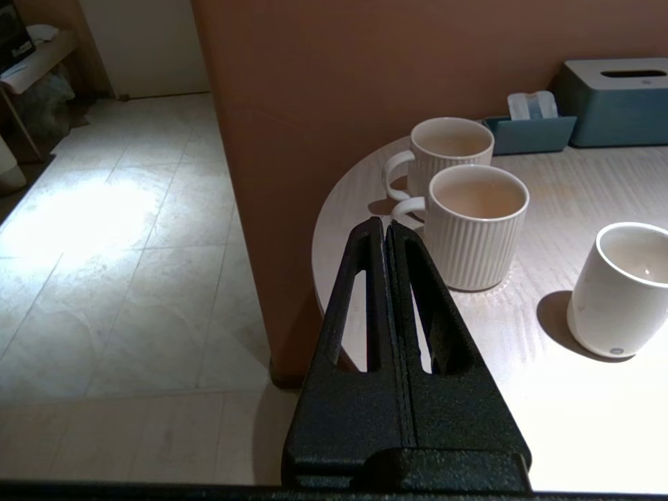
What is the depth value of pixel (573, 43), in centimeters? ~66.1 cm.
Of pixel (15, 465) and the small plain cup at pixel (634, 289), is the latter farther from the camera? No.
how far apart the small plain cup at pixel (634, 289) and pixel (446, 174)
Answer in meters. ~0.199 m.
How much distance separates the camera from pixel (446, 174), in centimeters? ~45.3 cm.
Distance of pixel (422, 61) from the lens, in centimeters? ~67.1 cm.
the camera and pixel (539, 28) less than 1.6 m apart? Yes.
